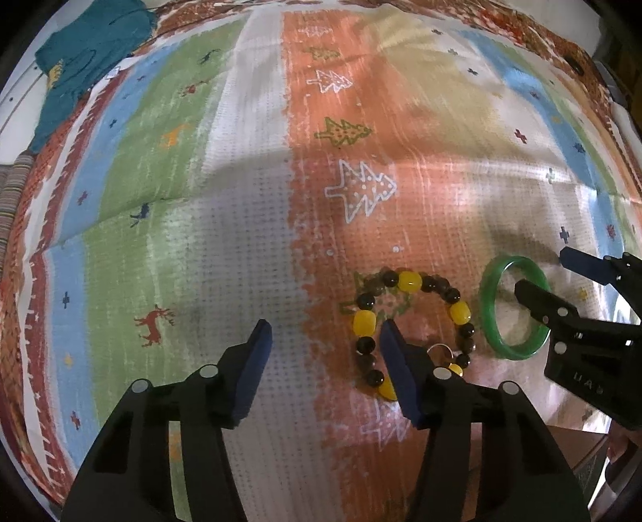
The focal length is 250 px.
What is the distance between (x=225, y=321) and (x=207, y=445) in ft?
0.28

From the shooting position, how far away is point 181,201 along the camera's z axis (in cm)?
13.4

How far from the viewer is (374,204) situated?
0.14 m

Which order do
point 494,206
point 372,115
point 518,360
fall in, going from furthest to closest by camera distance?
point 372,115
point 494,206
point 518,360

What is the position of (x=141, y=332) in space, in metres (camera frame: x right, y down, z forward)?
(-0.120, 0.044, 0.124)

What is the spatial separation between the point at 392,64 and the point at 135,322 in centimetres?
33.3

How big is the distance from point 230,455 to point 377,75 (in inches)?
12.84

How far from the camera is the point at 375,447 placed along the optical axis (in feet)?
0.36

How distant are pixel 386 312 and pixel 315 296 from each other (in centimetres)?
4.0

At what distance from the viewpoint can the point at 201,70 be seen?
0.646ft

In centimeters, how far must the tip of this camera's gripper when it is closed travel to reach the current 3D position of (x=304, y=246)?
4.8

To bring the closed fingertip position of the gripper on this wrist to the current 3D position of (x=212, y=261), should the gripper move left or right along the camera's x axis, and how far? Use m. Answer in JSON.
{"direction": "left", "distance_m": 0.065}

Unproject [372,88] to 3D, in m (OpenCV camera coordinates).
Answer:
(0.043, -0.162, 0.181)

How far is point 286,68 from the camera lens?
0.616ft

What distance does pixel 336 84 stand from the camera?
7.15 inches

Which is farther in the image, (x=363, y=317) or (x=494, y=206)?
(x=494, y=206)

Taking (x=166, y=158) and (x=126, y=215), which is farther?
(x=166, y=158)

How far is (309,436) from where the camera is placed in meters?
0.11

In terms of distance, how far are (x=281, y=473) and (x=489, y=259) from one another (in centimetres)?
18.8

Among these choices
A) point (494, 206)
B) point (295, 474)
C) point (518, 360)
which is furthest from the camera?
point (494, 206)

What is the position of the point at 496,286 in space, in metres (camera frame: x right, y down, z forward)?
(0.113, 0.014, 0.134)

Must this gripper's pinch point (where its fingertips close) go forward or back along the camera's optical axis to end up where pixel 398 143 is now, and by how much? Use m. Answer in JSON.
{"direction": "forward", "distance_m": 0.030}

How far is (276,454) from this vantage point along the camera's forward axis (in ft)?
0.34

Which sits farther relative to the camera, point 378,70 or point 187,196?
point 378,70

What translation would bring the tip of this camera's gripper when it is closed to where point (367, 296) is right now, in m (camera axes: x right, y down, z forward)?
(0.023, -0.018, 0.003)

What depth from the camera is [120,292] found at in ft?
0.43

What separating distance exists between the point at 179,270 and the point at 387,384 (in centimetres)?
13.6
